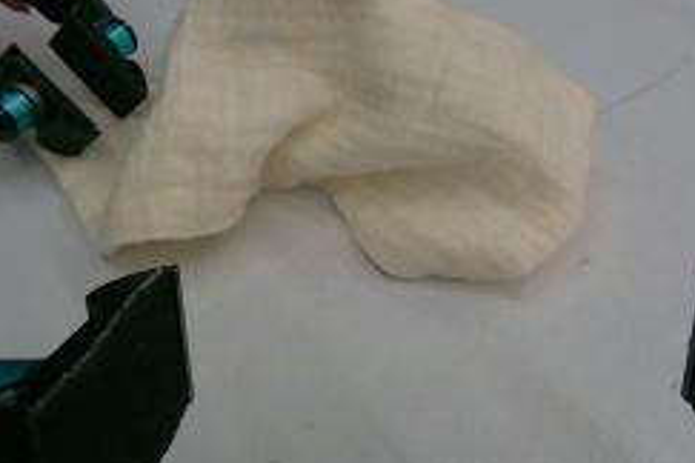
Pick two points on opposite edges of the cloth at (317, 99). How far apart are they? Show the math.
Physical span ≈ 15.2 cm
Edge pixels: (158, 87), (589, 120)
Apparent span = sqrt((589 - 158)^2 + (120 - 87)^2) = 432 px
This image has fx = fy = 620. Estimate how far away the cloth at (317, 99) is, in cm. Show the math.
Depth = focal length * physical span / apparent span = 620 * 15.2 / 432 = 21.8 cm
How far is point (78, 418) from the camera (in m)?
0.07
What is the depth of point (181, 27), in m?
0.21
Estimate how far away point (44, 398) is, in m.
0.07
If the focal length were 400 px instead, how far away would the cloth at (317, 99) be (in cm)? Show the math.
Depth = focal length * physical span / apparent span = 400 * 15.2 / 432 = 14.1 cm
